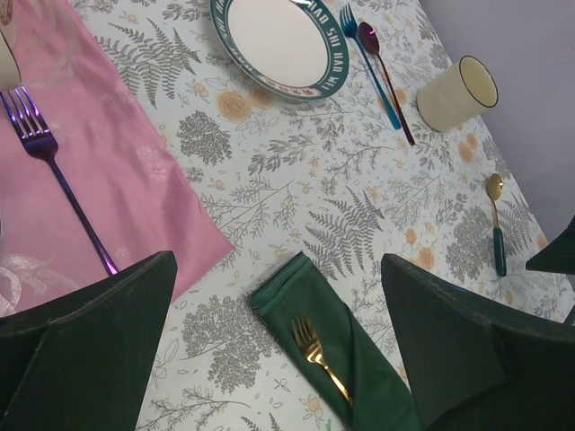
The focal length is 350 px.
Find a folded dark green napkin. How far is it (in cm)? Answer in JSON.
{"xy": [359, 355], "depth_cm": 36.1}
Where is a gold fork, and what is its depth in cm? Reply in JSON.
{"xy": [319, 359], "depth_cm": 35.3}
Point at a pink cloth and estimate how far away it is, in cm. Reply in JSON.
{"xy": [135, 180], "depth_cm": 31.9}
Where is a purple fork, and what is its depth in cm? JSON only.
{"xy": [56, 175], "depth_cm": 29.5}
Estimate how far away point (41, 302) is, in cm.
26.5
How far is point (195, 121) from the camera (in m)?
0.376
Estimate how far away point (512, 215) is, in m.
0.627
